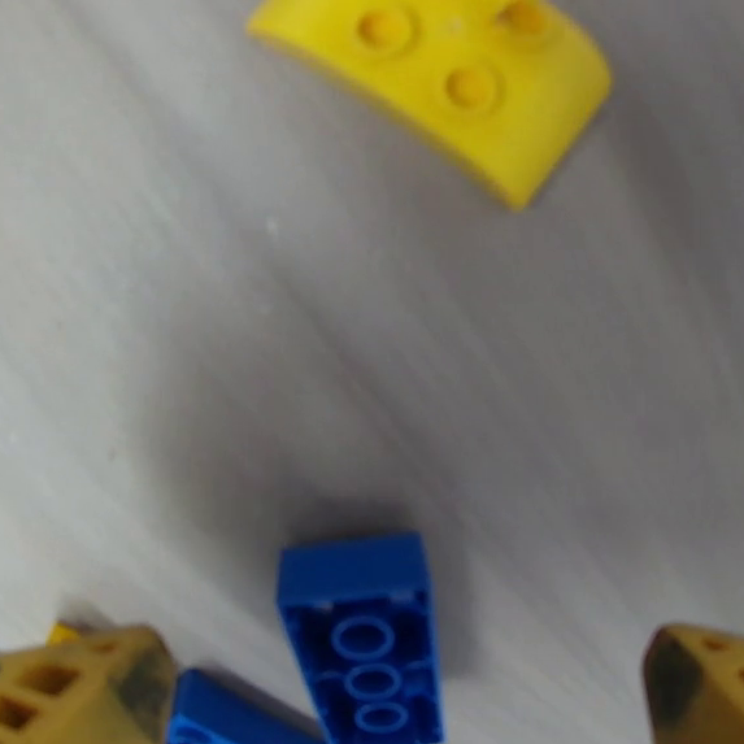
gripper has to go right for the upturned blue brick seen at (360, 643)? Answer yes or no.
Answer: No.
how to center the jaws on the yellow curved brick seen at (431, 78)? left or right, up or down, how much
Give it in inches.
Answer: Shift 0.0 inches right and 3.7 inches up.
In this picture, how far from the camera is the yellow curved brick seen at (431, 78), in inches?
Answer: Looks like 2.8 inches.
